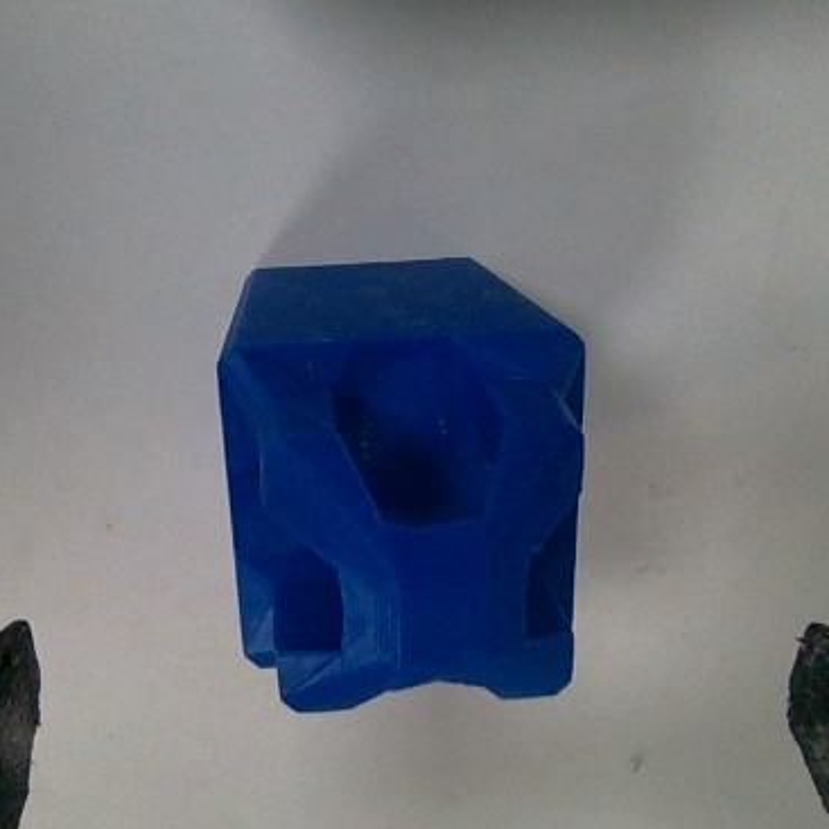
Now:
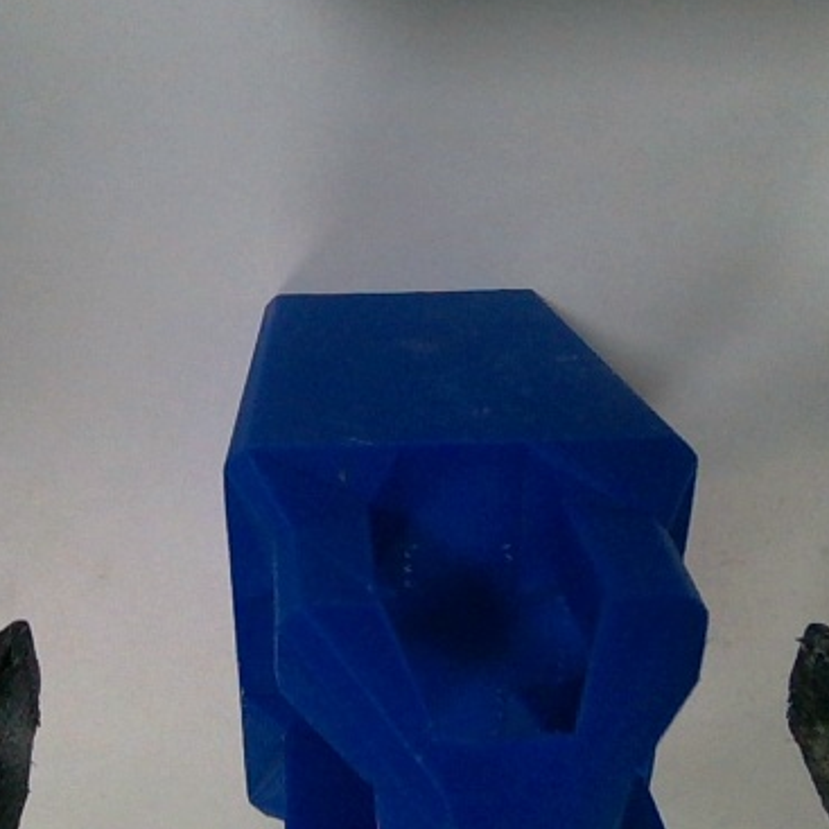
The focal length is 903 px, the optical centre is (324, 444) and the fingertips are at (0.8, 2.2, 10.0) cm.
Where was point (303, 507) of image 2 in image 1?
[280, 384]
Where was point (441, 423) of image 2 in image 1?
[387, 328]
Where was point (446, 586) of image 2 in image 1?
[396, 452]
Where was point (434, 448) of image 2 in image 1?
[381, 348]
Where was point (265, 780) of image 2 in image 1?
[259, 633]
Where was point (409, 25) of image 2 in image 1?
[359, 39]
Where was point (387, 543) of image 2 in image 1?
[347, 418]
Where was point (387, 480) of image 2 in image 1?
[344, 367]
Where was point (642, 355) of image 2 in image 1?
[567, 309]
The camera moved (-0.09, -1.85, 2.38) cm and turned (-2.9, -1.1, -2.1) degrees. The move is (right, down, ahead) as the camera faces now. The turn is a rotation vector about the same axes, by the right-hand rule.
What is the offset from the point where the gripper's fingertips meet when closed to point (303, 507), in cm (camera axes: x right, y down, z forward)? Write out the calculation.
Match in image 1: (280, 384)
Lens distortion: small
Without the rotation = (280, 384) rotated by (2.9, 1.1, 2.1) degrees = (300, 337)
Disparity in y = 337 - 507 = -170 px
Pixels from centre = 337 - 444 = -107 px
Depth = (focal length · move down - pixels from centre · move ahead) / disparity = (903 · (-1.85) - (-107) · 2.38) / (-170) = (-1670.55 - (-254.66)) / (-170) = -1415.89 / (-170) = 8.3 cm
Right of the camera = (x - centre x) · depth / focal length = (303 - 324) · 8.3 / 903 = -0.2 cm
Down from the camera = (y - centre y) · depth / focal length = (507 - 444) · 8.3 / 903 = 0.6 cm
Offset = (right, down, depth) - fingertips = (-0.2, 0.6, 8.3) - (0.8, 2.2, 10.0) = (-1.0, -1.6, -1.7) cm
If I closed now, would that point be between the fingertips? no
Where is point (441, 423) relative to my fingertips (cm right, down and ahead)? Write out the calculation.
Match in image 1: (387, 328)
Lens distortion: small
Without the rotation = (387, 328) rotated by (2.9, 1.1, 2.1) degrees = (410, 284)
Disparity in y = 284 - 423 = -139 px
Pixels from centre = 284 - 444 = -160 px
Depth = (focal length · move down - pixels from centre · move ahead) / disparity = (903 · (-1.85) - (-160) · 2.38) / (-139) = (-1670.55 - (-380.8)) / (-139) = -1289.75 / (-139) = 9.3 cm
Right of the camera = (x - centre x) · depth / focal length = (441 - 324) · 9.3 / 903 = 1.2 cm
Down from the camera = (y - centre y) · depth / focal length = (423 - 444) · 9.3 / 903 = -0.2 cm
Offset = (right, down, depth) - fingertips = (1.2, -0.2, 9.3) - (0.8, 2.2, 10.0) = (0.4, -2.4, -0.7) cm
If I closed now, would that point be between the fingertips? no
